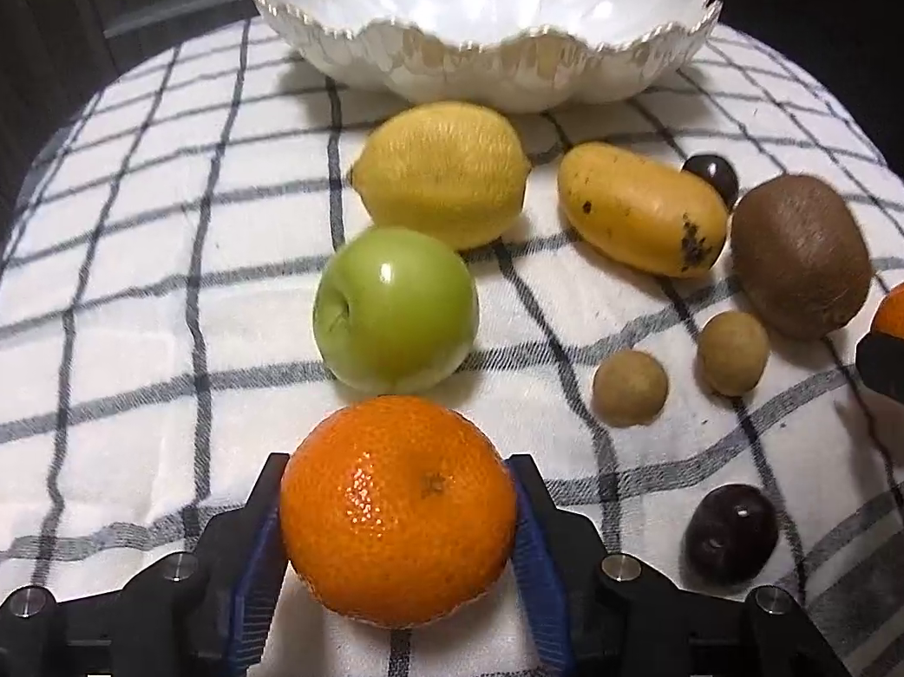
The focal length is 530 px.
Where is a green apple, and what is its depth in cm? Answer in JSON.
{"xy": [397, 296], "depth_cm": 13.6}
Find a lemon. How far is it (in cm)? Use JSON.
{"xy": [446, 171], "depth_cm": 16.8}
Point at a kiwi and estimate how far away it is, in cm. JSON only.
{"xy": [802, 264], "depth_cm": 13.9}
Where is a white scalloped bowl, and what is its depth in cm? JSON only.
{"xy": [431, 14], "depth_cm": 35.2}
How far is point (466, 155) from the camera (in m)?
0.167
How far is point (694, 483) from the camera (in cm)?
13.4
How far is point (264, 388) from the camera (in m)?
0.169
